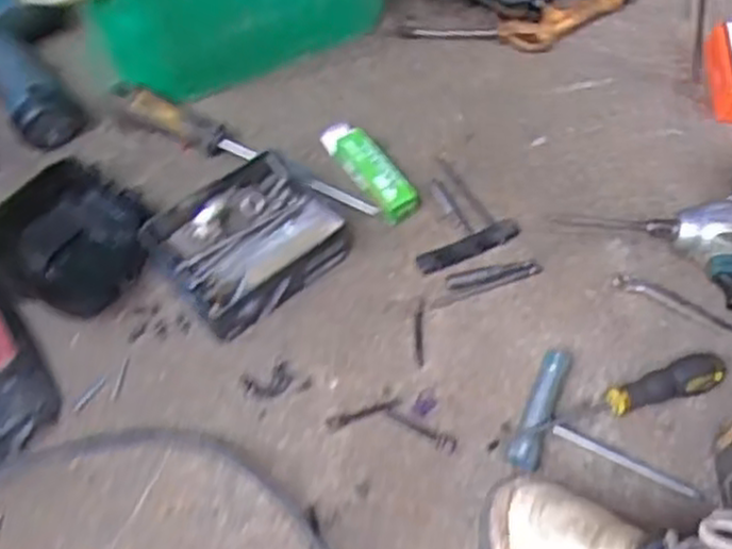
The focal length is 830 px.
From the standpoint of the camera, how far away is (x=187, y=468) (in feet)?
1.88

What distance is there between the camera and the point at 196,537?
21.75 inches

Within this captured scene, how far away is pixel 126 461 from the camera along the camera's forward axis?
1.884 feet

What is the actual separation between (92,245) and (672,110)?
0.53 metres

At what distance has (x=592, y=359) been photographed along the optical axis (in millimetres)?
616

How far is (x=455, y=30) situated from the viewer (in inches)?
31.59

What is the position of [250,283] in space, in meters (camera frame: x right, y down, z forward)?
(-0.084, 0.007, 0.608)

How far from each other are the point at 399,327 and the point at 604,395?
16.1 centimetres

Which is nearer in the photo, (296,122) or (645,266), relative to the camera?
(645,266)

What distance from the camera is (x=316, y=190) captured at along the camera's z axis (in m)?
0.69

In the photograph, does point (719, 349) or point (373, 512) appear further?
point (719, 349)

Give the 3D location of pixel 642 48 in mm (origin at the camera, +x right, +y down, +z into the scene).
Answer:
(273, -224, 805)

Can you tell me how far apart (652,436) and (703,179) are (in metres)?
0.24

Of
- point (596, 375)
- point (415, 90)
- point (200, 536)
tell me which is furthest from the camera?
point (415, 90)

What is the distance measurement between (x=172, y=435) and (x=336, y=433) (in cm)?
11.4

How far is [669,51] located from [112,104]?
530mm

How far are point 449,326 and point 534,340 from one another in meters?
0.07

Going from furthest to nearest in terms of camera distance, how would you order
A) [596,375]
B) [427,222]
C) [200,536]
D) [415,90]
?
1. [415,90]
2. [427,222]
3. [596,375]
4. [200,536]

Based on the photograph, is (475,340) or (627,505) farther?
(475,340)

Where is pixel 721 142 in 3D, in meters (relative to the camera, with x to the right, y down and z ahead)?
(0.325, -0.121, 0.741)

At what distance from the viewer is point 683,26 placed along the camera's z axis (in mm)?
834

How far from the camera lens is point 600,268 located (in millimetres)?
682

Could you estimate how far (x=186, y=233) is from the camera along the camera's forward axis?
63.6cm
